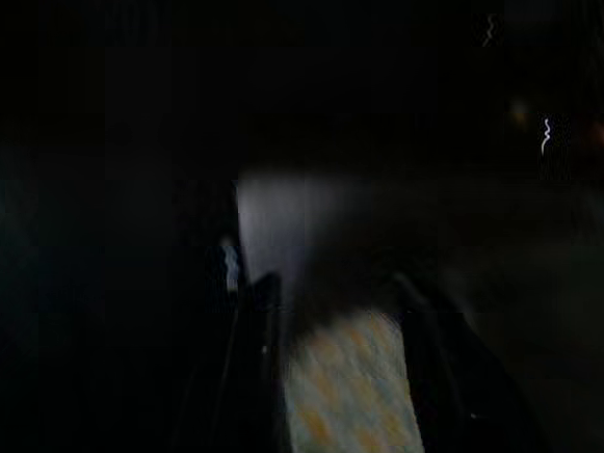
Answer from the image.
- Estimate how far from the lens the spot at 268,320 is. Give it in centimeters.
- 8.2 centimeters.
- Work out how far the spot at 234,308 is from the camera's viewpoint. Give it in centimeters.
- 8.1 centimeters.
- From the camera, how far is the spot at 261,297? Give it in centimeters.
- 8.9 centimeters.
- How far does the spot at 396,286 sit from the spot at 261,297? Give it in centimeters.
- 3.2 centimeters.
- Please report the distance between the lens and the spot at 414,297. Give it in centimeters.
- 8.7 centimeters.
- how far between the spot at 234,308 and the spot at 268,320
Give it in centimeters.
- 0.7 centimeters.
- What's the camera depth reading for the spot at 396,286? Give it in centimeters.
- 9.7 centimeters.
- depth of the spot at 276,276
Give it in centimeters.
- 10.6 centimeters.
